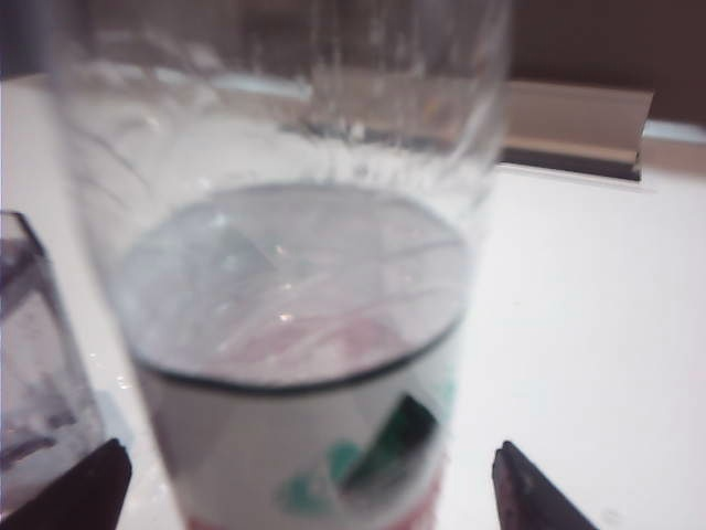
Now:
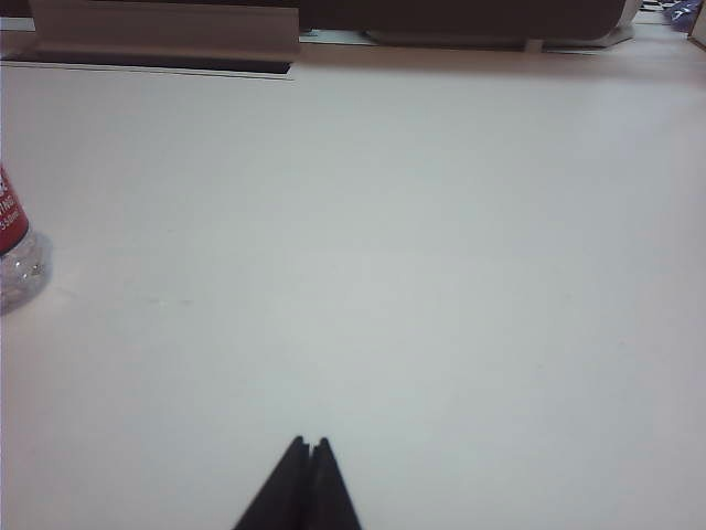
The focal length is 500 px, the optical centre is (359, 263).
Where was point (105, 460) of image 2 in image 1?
out of view
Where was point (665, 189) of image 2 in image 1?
out of view
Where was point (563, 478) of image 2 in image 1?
out of view
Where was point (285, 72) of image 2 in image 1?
[632, 179]
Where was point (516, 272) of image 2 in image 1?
out of view
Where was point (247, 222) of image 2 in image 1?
out of view
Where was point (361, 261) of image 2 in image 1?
out of view
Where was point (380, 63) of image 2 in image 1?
out of view
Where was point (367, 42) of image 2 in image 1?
out of view
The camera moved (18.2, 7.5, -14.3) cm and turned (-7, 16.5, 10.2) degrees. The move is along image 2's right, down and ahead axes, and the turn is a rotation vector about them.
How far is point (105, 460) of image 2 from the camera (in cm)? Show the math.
In image 1: out of view, so can't triangulate
Estimated depth ~ 22.1 cm
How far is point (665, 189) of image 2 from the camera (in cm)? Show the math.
In image 1: out of view, so can't triangulate
Estimated depth ~ 42.3 cm
